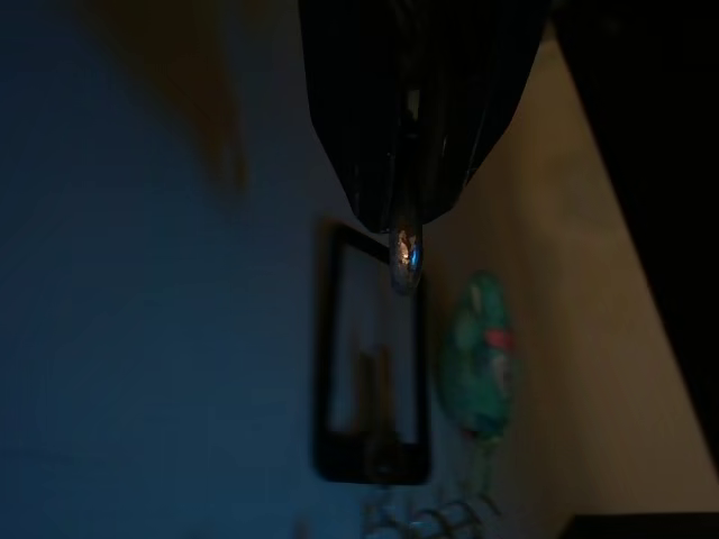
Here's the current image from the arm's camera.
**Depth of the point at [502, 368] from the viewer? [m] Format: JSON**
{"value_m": 0.253}

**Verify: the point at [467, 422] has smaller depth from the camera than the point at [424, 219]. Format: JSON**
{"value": false}

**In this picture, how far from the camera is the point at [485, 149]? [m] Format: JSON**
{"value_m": 0.076}

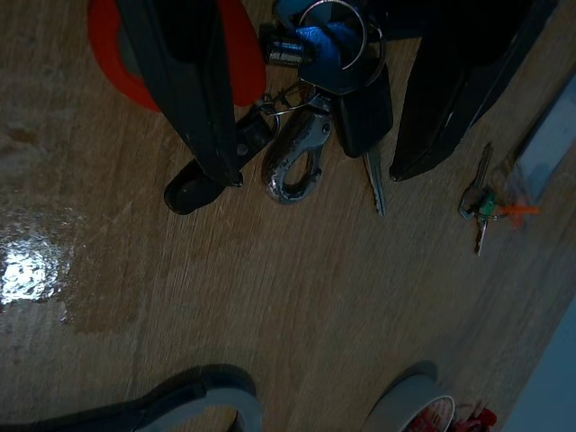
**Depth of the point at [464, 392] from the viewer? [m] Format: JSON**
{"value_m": 0.341}

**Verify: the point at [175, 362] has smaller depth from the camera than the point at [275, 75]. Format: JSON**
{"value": false}

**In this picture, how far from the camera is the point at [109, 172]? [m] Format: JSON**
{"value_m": 0.114}

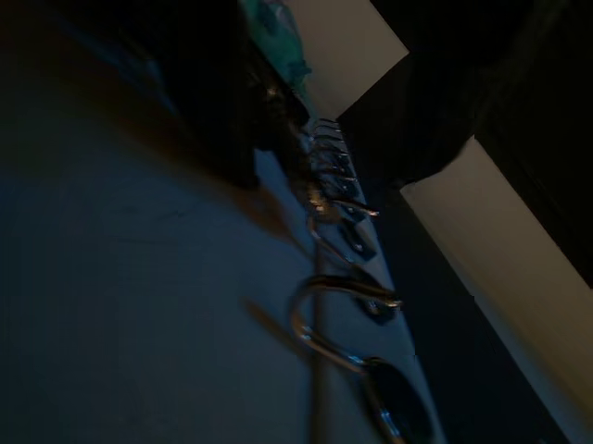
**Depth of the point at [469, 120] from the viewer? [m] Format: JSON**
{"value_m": 0.073}

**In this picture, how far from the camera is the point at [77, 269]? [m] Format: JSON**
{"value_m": 0.063}

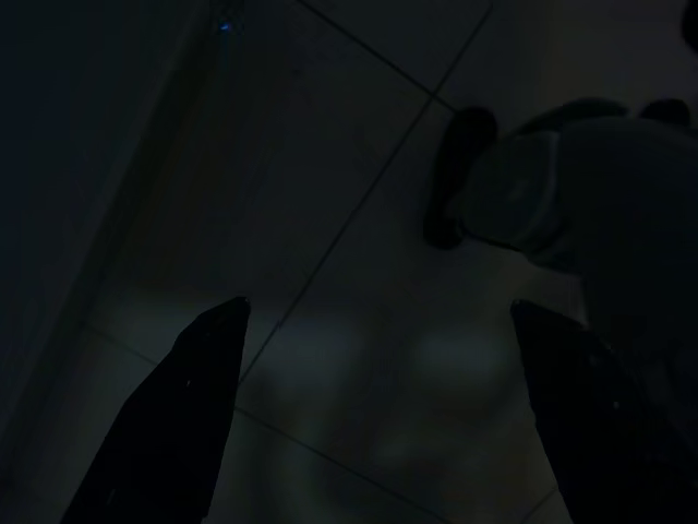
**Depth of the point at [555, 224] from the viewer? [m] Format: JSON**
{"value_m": 0.244}

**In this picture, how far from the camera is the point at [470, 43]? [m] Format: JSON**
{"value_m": 0.543}

